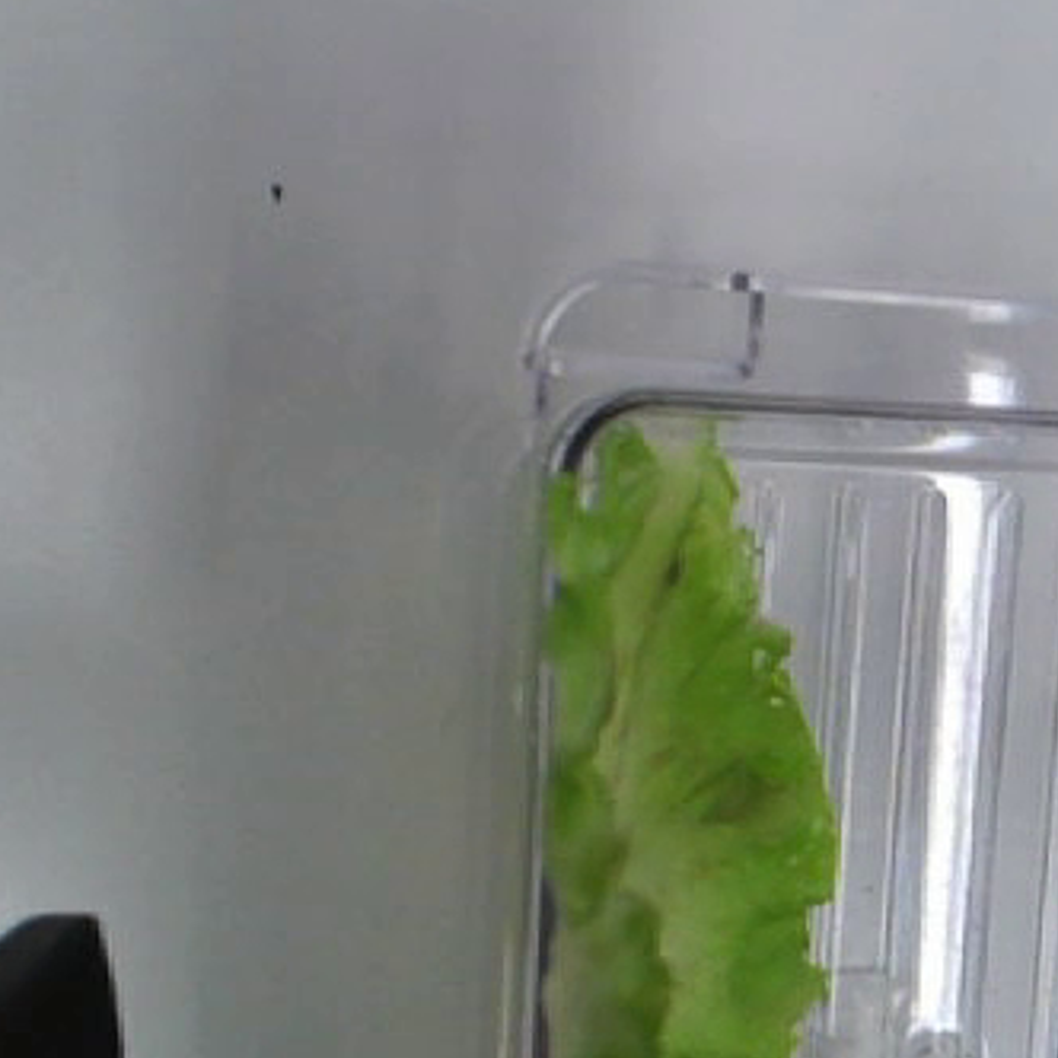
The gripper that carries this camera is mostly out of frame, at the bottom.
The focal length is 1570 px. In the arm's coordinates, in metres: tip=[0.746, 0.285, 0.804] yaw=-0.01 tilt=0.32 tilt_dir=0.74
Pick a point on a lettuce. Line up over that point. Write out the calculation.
Lettuce: at (689, 817)
Going straight down, the gripper lands at: (586, 1018)
Offset right in the picture ≈ 0.028 m
Offset up in the picture ≈ -0.002 m
Picture right, in the arm's axes = (cos(yaw), sin(yaw)) = (cos(-0.01), sin(-0.01)) = (1.000, -0.010)
Picture up, in the arm's axes = (-sin(yaw), cos(yaw)) = (0.010, 1.000)
Move = offset right × picture right + offset up × picture up = 0.028 × (1.000, -0.010) + (-0.002) × (0.010, 1.000) = (0.028, -0.002) m
Goal = tip + move = (0.746, 0.285) + (0.028, -0.002) = (0.774, 0.283) m
Length of the move = √(0.028² + (-0.002)²) = 0.028 m
Lined up to begin with (within 0.02 m)? 0.028 ≥ 0.02, so no
